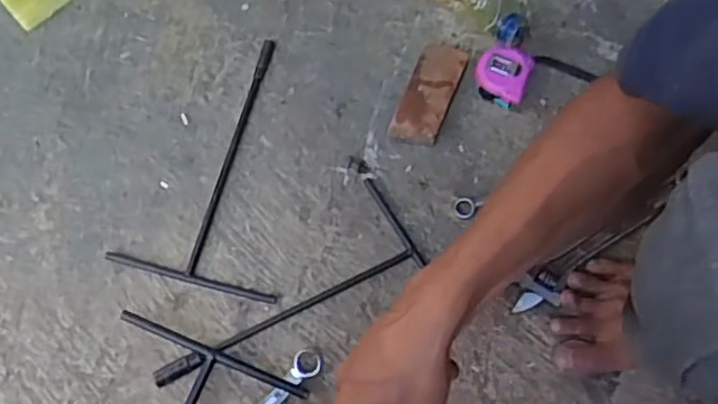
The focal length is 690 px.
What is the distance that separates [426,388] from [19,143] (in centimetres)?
55.9

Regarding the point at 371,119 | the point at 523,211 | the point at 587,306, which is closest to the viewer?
the point at 523,211

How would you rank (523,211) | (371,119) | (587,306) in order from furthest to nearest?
(371,119) > (587,306) > (523,211)

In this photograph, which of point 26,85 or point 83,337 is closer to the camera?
point 83,337

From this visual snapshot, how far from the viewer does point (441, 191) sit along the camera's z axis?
720 millimetres

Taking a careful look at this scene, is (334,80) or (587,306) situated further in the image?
(334,80)

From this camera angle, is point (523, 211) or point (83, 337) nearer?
point (523, 211)

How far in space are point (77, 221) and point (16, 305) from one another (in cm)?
10.2

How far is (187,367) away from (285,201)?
19.2 centimetres

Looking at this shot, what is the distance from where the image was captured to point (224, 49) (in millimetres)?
782

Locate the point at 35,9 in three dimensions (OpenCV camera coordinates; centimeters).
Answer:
(-36.7, -21.8, 77.9)

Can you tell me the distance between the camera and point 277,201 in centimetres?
72.1

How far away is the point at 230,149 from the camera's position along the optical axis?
2.419ft

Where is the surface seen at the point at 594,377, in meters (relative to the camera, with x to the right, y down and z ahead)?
(0.223, 0.167, 0.653)

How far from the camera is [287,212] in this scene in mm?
718

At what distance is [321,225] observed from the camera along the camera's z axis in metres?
0.714

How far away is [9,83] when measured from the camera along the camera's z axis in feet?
2.561

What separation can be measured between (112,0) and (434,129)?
16.31 inches

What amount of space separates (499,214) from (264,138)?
0.374 metres

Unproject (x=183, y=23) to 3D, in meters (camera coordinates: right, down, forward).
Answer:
(-0.202, -0.206, 0.791)

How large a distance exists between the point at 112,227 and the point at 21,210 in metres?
0.105

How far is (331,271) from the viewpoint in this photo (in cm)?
69.5

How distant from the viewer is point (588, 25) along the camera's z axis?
2.538ft
